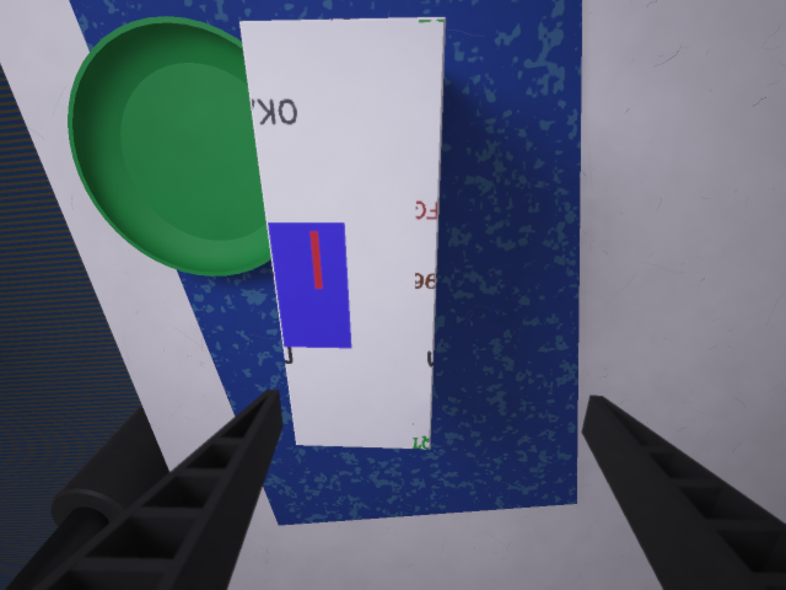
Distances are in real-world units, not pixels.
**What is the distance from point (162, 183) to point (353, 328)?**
22.3 centimeters

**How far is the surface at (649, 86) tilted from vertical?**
90°

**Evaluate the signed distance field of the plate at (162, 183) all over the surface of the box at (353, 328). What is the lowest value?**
0.8 centimeters

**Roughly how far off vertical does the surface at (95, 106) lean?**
48°

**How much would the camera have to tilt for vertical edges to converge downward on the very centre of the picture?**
24°

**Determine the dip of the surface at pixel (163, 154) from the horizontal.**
0°

